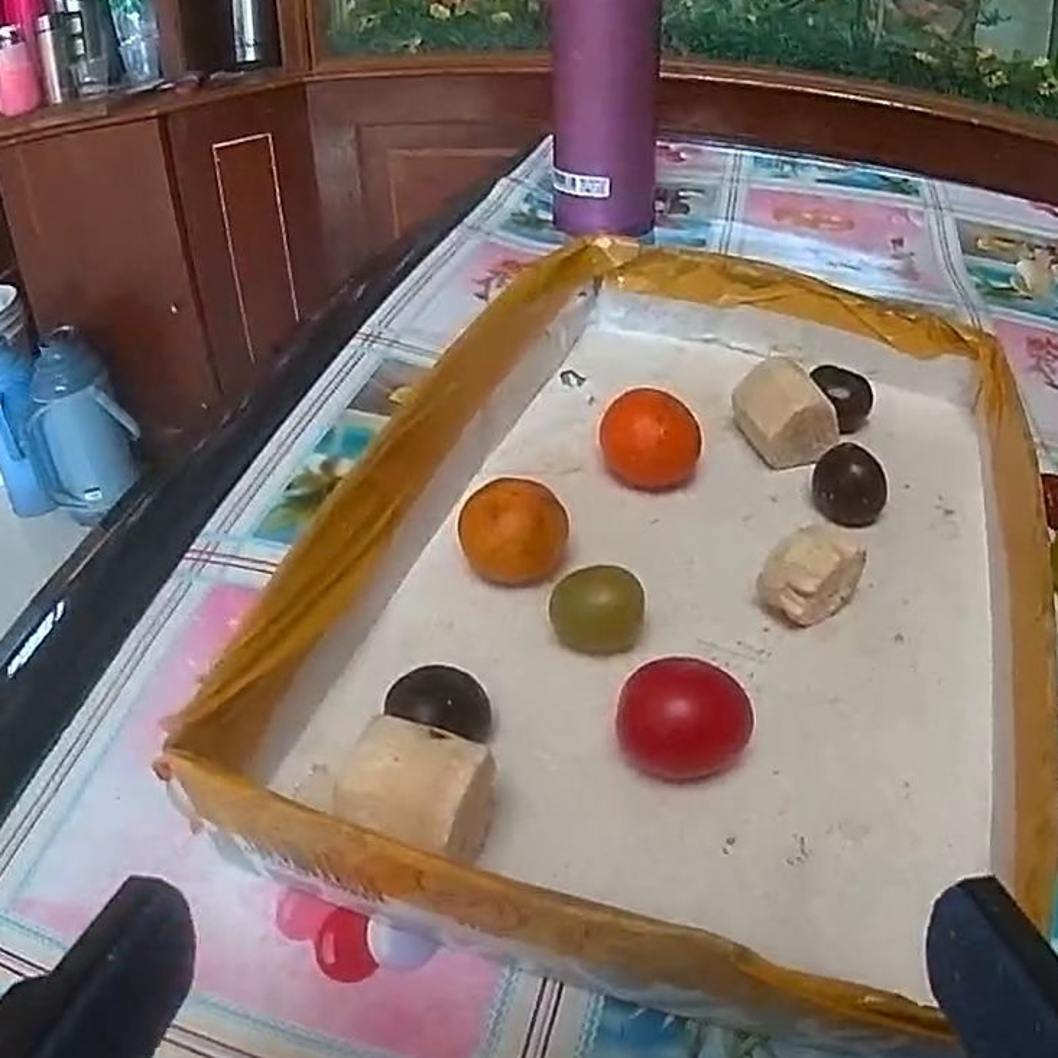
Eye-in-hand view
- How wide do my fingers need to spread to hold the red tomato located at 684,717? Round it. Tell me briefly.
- I'd put it at 3 centimeters.
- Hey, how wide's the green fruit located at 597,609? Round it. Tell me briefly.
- 3 centimeters or so.
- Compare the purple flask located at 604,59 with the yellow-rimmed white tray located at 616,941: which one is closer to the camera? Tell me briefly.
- Closer: the yellow-rimmed white tray
